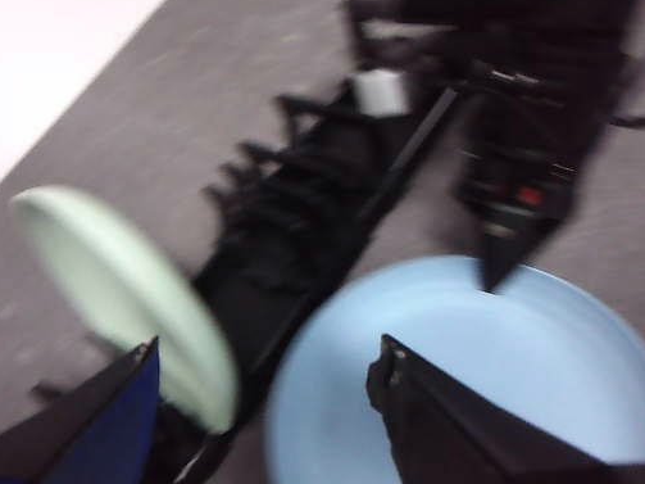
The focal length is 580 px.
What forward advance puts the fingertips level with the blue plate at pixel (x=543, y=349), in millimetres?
about 180 millimetres
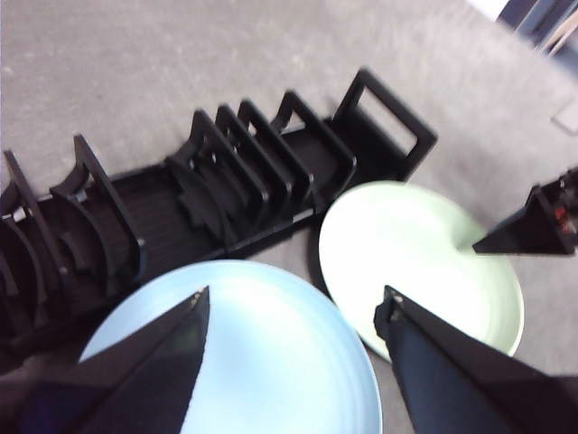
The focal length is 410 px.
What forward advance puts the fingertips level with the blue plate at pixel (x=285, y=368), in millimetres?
about 151 millimetres
